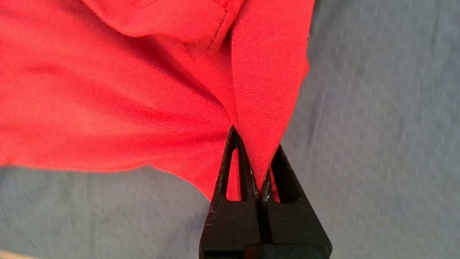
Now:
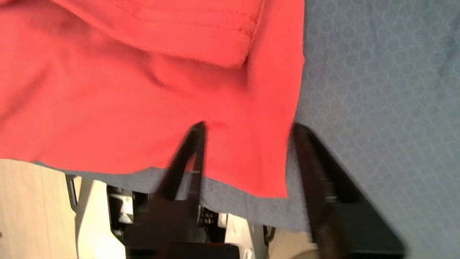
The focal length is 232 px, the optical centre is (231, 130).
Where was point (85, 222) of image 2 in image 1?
out of view
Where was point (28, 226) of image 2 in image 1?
out of view
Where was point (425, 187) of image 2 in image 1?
out of view
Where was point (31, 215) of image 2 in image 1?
out of view
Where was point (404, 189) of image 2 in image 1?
out of view
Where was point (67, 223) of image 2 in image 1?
out of view
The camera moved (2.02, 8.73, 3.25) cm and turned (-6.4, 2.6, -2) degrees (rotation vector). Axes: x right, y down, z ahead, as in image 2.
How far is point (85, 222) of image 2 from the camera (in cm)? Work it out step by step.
In image 1: out of view, so can't triangulate
Depth by eye ≈ 65.8 cm
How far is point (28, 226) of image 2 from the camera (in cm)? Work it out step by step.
In image 1: out of view, so can't triangulate
Depth by eye ≈ 109.2 cm
